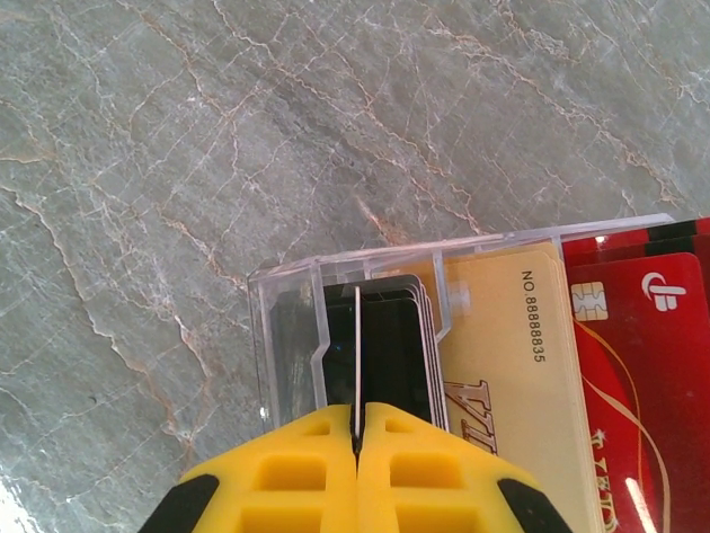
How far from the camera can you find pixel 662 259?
11.9 centimetres

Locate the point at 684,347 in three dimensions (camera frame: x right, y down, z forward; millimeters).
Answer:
(87, 21, 117)

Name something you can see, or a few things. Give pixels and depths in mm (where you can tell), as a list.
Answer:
- tan card [520, 369]: 122 mm
- thin credit card [356, 346]
- clear plastic rack [291, 335]

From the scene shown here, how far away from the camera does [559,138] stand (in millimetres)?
193

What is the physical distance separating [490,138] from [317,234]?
0.085 metres

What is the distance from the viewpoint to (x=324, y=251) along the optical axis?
16.5 centimetres

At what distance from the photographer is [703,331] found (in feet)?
0.377

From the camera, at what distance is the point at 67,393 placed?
0.142 metres

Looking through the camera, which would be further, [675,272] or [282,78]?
[282,78]

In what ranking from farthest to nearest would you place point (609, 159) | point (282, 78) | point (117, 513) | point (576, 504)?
point (609, 159) > point (282, 78) > point (117, 513) > point (576, 504)

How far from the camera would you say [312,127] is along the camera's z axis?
169mm

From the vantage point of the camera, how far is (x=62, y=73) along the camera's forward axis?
151 millimetres

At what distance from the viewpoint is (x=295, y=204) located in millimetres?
165

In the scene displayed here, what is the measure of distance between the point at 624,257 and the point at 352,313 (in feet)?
0.259

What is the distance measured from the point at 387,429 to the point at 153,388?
100 millimetres

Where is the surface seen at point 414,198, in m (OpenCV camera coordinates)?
(0.023, -0.027, 0.175)

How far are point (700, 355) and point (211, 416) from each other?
147mm

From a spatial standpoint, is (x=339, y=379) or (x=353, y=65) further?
(x=353, y=65)
